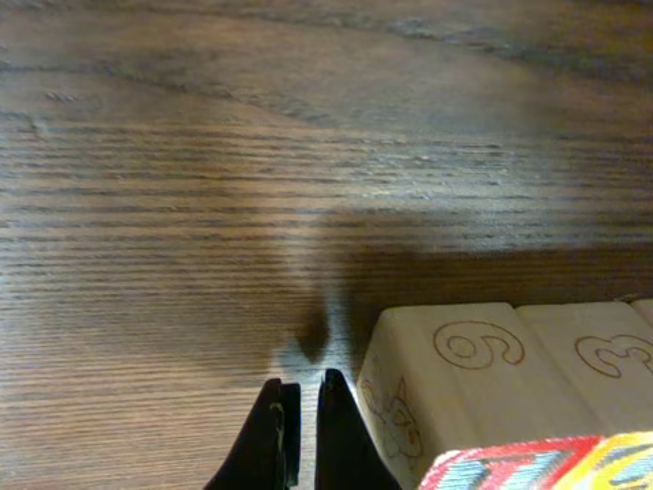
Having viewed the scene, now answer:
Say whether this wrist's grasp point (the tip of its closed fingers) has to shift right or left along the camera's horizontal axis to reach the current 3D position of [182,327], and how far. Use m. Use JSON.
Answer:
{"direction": "left", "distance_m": 0.019}

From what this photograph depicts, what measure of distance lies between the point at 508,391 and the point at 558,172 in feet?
0.13

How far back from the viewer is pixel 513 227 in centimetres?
8.4

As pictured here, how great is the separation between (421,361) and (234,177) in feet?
0.15

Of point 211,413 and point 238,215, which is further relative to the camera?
point 211,413

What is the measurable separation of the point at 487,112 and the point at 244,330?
0.190ft

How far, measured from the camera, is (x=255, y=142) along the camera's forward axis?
0.207 feet

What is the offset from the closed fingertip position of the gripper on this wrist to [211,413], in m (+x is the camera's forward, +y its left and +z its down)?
(0.008, 0.019, 0.006)

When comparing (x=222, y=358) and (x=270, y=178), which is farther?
(x=222, y=358)

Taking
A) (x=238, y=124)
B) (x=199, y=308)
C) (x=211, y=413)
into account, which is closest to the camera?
(x=238, y=124)

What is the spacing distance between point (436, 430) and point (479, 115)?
0.05m

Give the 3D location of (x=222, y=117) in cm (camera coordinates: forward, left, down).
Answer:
(6.0, 1.4, -1.7)

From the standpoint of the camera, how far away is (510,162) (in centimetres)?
7.5

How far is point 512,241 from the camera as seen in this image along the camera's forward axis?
87 millimetres

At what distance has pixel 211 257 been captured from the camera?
0.244 ft

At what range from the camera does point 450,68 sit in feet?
0.20

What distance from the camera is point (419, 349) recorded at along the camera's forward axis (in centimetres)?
8.2

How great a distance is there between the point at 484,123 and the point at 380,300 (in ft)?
0.13

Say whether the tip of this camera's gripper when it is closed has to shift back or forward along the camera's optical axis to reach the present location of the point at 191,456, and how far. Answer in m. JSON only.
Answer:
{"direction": "forward", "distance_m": 0.019}

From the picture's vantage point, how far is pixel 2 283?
6.8 cm

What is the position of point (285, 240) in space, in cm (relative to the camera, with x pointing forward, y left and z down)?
(7.5, 0.7, -0.1)

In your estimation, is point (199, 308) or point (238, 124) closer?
point (238, 124)

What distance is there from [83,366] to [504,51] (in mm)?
92

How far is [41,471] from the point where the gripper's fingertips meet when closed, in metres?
0.07

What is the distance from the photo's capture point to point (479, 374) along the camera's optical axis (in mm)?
79

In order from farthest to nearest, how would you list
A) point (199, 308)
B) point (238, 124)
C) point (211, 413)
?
point (211, 413) → point (199, 308) → point (238, 124)

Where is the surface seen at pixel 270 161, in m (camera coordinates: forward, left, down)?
(0.065, 0.009, -0.012)
